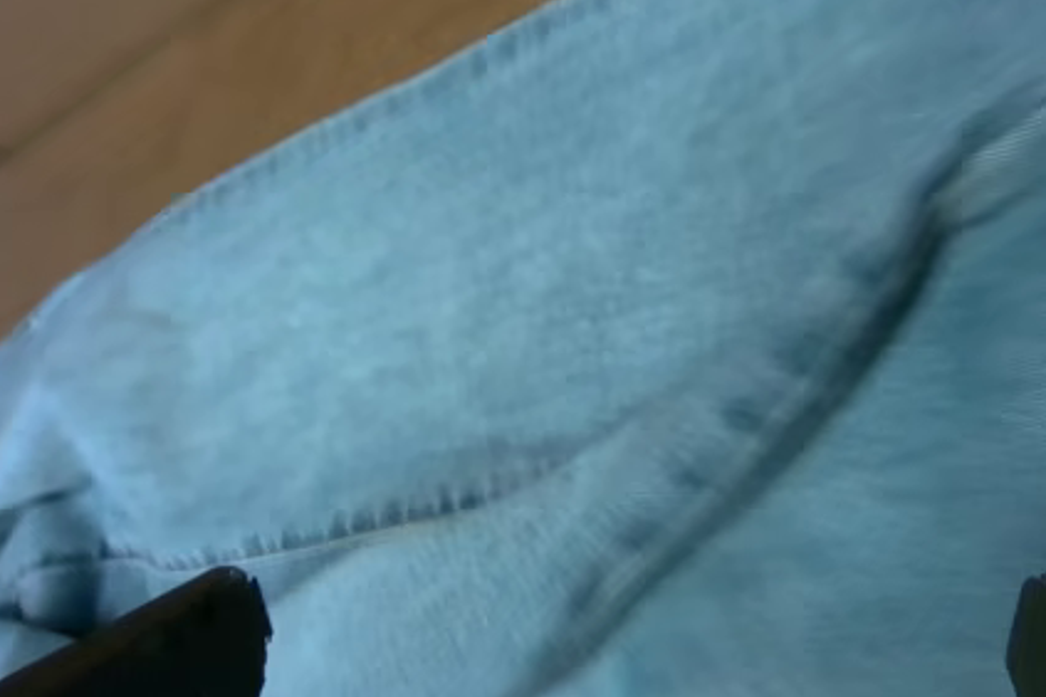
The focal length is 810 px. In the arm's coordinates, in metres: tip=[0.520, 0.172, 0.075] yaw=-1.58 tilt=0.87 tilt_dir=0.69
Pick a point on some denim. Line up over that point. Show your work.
Denim: at (851, 287)
Where the gripper would land: (884, 560)
Offset right in the image ≈ -0.005 m
Offset up in the image ≈ 0.055 m
Image right, in the arm's axes = (cos(yaw), sin(yaw)) = (cos(-1.58), sin(-1.58)) = (-0.009, -1.000)
Image up, in the arm's axes = (-sin(yaw), cos(yaw)) = (1.000, -0.009)
Move = offset right · image right + offset up · image up = -0.005 · (-0.009, -1.000) + 0.055 · (1.000, -0.009) = (0.055, 0.005) m
New position = tip + move = (0.520, 0.172) + (0.055, 0.005) = (0.575, 0.177) m
Distance to move = √(0.055² + 0.005²) = 0.055 m
Lined up to begin with (within 0.02 m)? 0.055 ≥ 0.02, so no
